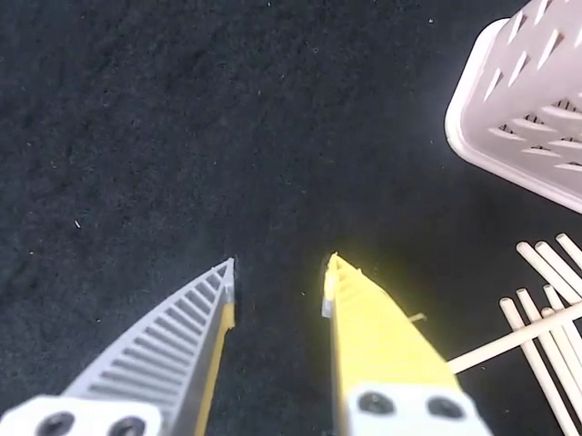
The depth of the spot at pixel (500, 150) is 6.9 inches.
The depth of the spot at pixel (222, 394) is 7.1 inches.
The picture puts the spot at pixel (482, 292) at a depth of 7.6 inches.
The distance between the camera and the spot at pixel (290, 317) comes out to 7.3 inches.
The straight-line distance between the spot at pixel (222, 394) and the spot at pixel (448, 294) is 4.4 inches.
